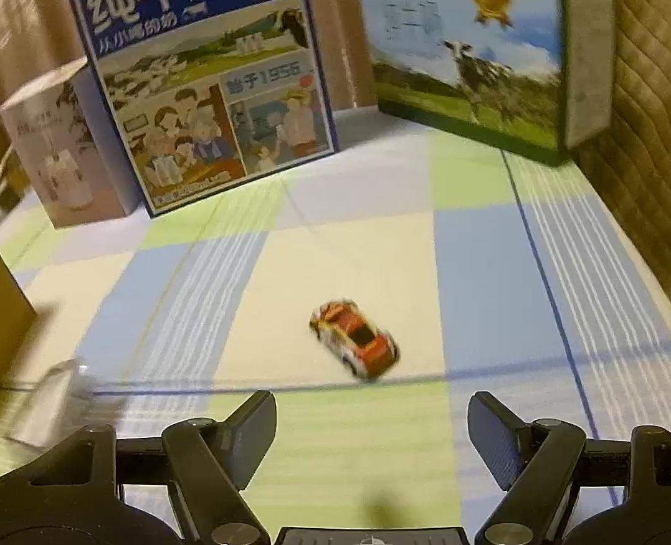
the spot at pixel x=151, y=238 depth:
46 centimeters
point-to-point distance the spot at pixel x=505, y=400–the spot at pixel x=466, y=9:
36 centimeters
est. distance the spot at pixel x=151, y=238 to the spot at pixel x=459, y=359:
34 centimeters
